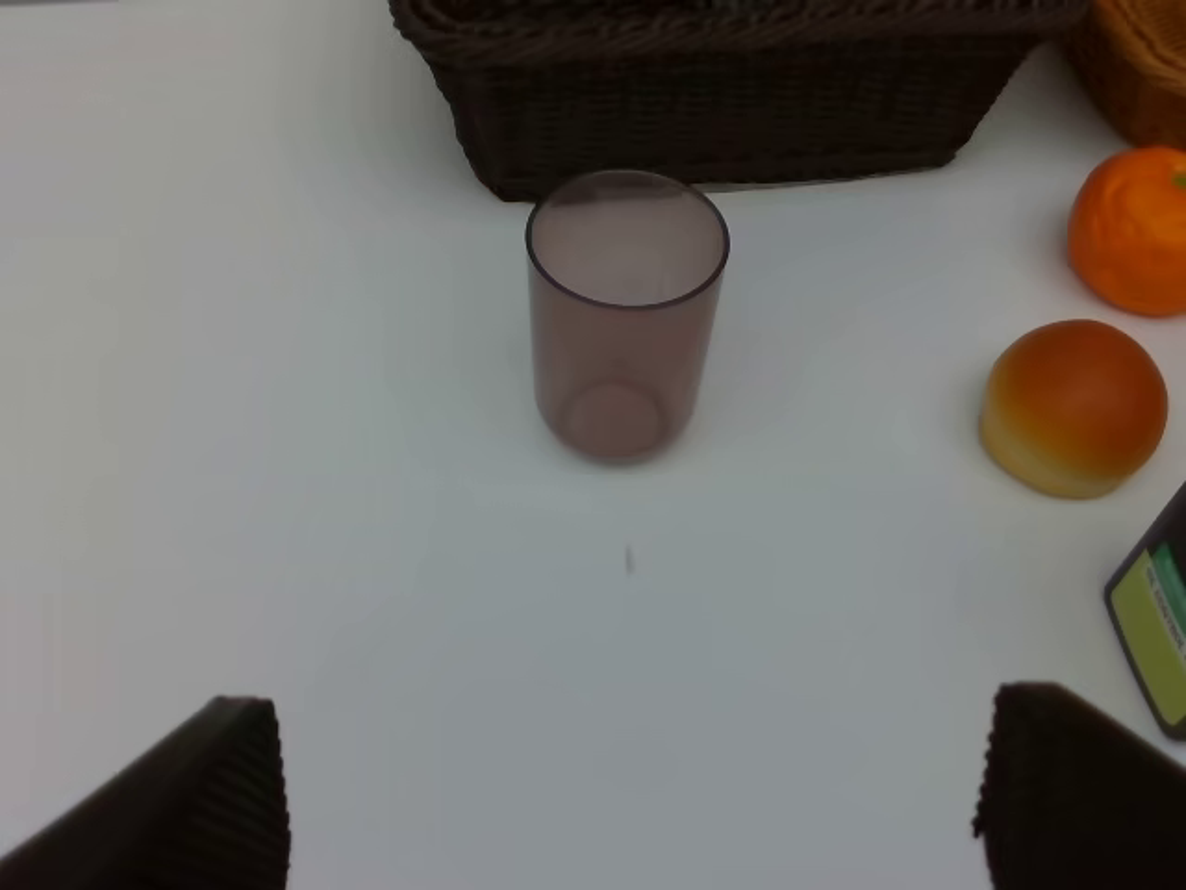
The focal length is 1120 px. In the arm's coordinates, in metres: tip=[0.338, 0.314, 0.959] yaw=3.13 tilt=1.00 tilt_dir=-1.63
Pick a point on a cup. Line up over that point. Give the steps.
Cup: pixel (625, 310)
Where the gripper would land: below the picture
Error right in the picture ≈ 0.016 m
Error up in the picture ≈ 0.190 m
Picture right, in the arm's axes = (cos(yaw), sin(yaw)) = (cos(3.13), sin(3.13)) = (-1.000, 0.012)
Picture up, in the arm's axes = (-sin(yaw), cos(yaw)) = (-0.012, -1.000)
Move = error right * picture right + error up * picture up = 0.016 * (-1.000, 0.012) + 0.190 * (-0.012, -1.000) = (-0.018, -0.190) m
Target = tip + move = (0.338, 0.314) + (-0.018, -0.190) = (0.320, 0.124) m
Length of the move = sqrt((-0.018)^2 + (-0.190)^2) = 0.191 m
Lined up before moving (within 0.02 m)? 0.191 >= 0.02, so no
